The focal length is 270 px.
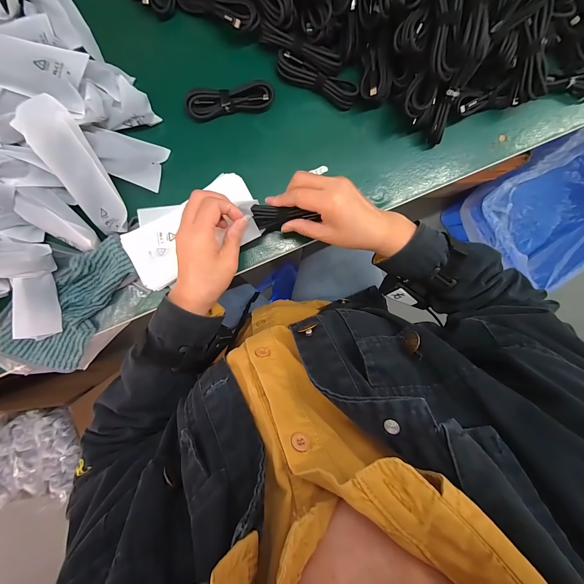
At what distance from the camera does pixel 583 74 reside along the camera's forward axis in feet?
1.188

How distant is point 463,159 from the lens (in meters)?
0.387

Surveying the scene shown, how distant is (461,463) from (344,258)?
0.408 metres

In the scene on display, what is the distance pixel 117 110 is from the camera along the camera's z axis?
0.335 meters

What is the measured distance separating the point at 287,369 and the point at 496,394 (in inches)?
5.91

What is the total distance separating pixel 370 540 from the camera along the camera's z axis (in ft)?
0.474

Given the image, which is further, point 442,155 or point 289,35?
point 442,155

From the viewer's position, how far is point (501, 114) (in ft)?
1.269

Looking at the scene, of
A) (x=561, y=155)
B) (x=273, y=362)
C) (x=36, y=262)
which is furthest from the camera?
(x=561, y=155)

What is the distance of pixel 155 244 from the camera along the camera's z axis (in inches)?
13.95

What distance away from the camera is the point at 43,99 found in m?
0.286

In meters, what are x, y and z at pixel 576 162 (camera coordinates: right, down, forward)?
(1.128, -0.515, 1.086)

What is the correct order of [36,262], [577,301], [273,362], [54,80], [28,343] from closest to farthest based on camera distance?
[273,362], [54,80], [36,262], [28,343], [577,301]

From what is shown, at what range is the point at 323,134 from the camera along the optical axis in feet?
1.247

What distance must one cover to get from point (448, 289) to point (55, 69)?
1.634 feet

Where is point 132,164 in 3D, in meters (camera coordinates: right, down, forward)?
(-0.198, -0.159, 0.340)

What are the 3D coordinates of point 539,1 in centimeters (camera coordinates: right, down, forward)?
(25.8, -30.4, 28.6)

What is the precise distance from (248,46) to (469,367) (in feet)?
1.494

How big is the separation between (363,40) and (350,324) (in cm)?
35.2

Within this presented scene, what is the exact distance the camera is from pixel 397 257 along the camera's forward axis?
322 millimetres

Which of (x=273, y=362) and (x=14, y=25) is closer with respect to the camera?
(x=273, y=362)

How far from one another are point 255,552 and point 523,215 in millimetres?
1481

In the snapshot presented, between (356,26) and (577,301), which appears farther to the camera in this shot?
(577,301)
